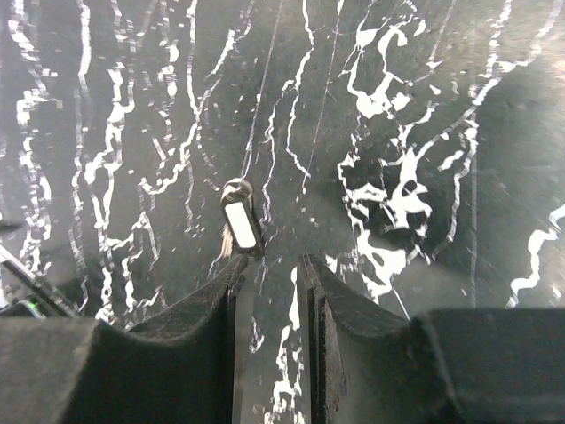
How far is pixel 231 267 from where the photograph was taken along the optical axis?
12.4 cm

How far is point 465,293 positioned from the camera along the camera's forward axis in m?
0.172

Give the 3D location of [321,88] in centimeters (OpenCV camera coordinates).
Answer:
(2.0, -6.4, 18.0)

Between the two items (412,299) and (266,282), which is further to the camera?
(266,282)

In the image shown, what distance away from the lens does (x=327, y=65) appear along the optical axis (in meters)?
0.175

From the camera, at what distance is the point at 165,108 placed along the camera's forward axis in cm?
23.9

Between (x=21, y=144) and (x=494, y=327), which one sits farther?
(x=21, y=144)

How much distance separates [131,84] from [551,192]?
0.847 ft

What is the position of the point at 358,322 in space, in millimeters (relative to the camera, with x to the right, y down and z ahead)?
(16, 23, 74)

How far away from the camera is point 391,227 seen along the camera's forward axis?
18.2 cm

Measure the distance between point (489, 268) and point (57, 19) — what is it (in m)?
0.343

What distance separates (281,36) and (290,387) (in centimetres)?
23.1

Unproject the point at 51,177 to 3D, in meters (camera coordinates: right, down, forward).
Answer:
(-0.228, -0.034, 0.343)

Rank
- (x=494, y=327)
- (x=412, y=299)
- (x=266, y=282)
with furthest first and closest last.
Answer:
1. (x=266, y=282)
2. (x=412, y=299)
3. (x=494, y=327)

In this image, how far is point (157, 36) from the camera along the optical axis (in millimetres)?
225

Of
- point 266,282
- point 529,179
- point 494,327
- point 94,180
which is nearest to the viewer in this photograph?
point 494,327

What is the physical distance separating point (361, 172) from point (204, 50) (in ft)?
0.393

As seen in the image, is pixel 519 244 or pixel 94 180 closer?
pixel 519 244

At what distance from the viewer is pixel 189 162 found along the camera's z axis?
241 mm

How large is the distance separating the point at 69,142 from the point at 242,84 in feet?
0.651

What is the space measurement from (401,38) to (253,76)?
0.082 m

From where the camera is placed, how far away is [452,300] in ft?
0.578

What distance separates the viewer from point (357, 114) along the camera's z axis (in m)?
0.174
